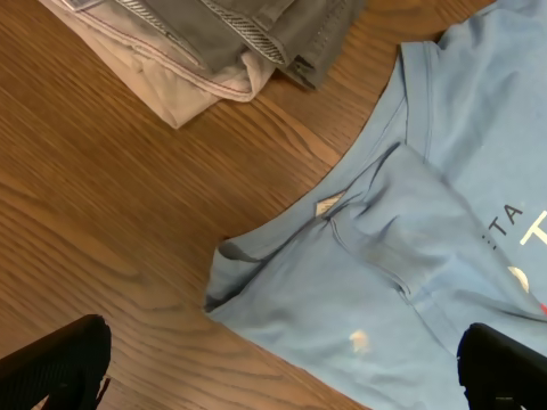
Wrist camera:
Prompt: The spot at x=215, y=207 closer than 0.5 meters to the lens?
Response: yes

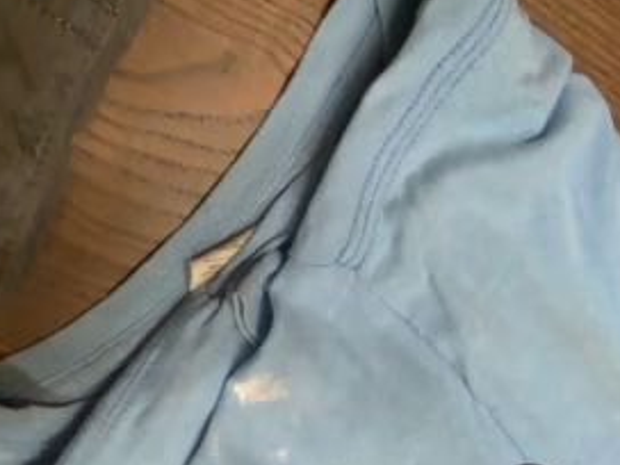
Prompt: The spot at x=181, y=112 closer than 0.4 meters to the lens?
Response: yes

